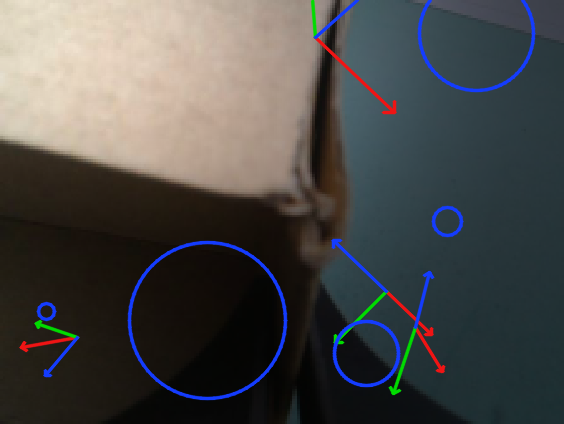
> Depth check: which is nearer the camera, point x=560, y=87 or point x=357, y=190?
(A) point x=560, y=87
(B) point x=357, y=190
(B) point x=357, y=190
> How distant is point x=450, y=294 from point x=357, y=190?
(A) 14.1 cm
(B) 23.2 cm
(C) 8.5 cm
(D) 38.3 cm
(C) 8.5 cm
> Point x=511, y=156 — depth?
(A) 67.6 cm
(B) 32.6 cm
(B) 32.6 cm
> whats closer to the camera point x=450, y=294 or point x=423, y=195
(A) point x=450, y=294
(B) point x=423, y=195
(A) point x=450, y=294
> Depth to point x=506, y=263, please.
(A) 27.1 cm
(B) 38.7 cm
(A) 27.1 cm
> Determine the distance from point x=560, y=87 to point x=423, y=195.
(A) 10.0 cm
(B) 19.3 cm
(B) 19.3 cm
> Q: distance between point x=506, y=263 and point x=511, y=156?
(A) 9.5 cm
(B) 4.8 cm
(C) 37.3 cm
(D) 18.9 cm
(A) 9.5 cm
